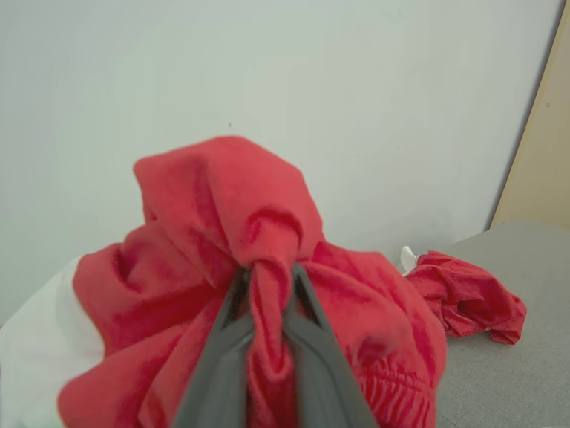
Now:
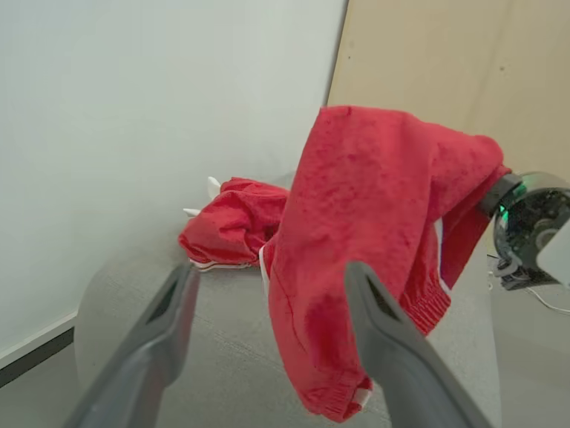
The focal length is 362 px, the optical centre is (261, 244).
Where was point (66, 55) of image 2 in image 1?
[292, 139]
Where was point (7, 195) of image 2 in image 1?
hidden
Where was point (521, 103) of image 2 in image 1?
out of view
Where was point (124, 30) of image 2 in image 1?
[335, 116]
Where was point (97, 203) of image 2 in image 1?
hidden
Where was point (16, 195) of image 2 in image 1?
hidden
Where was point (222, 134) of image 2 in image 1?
[402, 195]
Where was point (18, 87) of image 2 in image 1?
hidden
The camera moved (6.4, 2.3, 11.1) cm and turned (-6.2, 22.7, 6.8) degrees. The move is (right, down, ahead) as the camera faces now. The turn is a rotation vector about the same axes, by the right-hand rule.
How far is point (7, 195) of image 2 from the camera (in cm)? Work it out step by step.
Match in image 1: hidden, so can't triangulate
Depth ~ 57.4 cm
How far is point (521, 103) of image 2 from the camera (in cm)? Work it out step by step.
Match in image 1: out of view, so can't triangulate
Depth ~ 128.3 cm
